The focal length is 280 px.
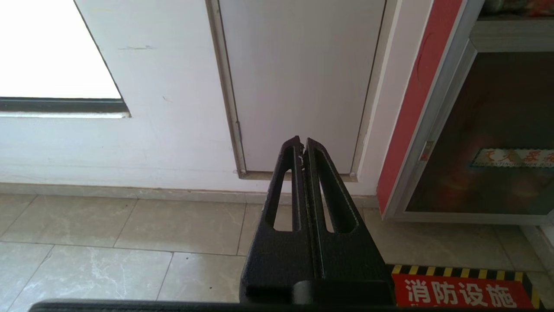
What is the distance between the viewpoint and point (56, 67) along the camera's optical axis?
1.109 metres

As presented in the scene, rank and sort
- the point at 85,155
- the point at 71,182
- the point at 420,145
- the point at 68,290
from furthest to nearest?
the point at 71,182, the point at 85,155, the point at 68,290, the point at 420,145

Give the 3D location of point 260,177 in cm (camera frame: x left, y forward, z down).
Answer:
(9.2, 136.2, 10.3)

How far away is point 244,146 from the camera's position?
49.85 inches

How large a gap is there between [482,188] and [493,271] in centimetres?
41.8

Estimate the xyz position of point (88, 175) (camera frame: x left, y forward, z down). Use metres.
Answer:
(0.988, 1.443, 0.099)

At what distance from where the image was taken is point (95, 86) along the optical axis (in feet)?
3.781

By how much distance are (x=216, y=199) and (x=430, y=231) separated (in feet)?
3.474

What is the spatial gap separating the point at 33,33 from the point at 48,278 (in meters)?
1.025

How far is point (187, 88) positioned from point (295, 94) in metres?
0.402

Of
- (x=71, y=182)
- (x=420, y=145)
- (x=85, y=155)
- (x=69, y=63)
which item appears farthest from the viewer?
(x=71, y=182)

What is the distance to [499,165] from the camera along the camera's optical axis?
3.132 ft

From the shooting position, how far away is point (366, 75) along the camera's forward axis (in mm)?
990

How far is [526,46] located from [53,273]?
6.201ft

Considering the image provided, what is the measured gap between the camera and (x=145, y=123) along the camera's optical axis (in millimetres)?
1172

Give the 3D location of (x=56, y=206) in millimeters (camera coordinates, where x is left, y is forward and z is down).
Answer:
(1215, 1511, 277)

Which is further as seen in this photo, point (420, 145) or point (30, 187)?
point (30, 187)

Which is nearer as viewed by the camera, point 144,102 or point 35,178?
point 144,102

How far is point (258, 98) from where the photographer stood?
1.083 metres

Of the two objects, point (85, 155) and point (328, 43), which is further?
point (85, 155)

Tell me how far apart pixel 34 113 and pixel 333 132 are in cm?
127.8

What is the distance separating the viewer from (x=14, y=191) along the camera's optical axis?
62.24 inches

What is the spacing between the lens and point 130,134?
1.222 metres
